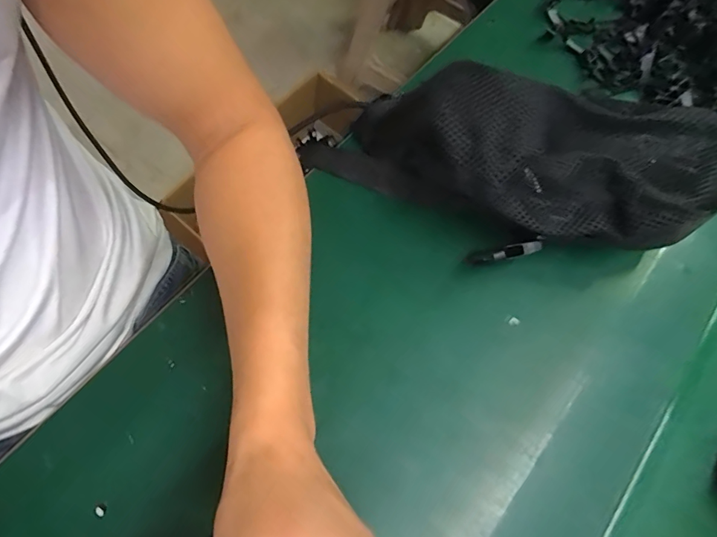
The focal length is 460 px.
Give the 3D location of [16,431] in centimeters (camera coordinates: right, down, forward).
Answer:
(-26.7, 12.7, 33.0)

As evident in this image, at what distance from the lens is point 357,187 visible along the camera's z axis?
1.215 ft

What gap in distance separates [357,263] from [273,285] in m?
0.107

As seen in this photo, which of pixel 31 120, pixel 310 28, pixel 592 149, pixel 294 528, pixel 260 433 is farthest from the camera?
pixel 310 28

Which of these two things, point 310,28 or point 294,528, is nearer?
point 294,528

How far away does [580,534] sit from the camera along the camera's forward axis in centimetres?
28.1

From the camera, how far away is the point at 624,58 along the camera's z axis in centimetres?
45.8

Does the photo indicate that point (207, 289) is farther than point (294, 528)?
Yes

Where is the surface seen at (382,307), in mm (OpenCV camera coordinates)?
(16, 28, 334)

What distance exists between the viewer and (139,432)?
275 mm

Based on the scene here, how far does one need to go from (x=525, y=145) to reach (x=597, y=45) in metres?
0.224

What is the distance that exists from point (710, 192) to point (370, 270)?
0.229 m

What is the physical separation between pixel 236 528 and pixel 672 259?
0.358 metres

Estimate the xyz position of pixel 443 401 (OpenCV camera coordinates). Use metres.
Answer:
(0.054, 0.087, 0.307)

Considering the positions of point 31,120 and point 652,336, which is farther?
point 652,336

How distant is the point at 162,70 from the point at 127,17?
30 millimetres

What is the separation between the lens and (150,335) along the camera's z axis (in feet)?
1.001

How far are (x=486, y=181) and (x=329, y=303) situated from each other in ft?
0.445

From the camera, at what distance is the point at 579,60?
45.5 cm

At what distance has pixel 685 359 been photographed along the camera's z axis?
1.124 feet

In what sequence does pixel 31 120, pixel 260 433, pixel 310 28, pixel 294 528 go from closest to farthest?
pixel 294 528 → pixel 260 433 → pixel 31 120 → pixel 310 28

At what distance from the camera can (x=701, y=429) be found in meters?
0.326

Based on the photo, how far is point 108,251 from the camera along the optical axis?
359 millimetres
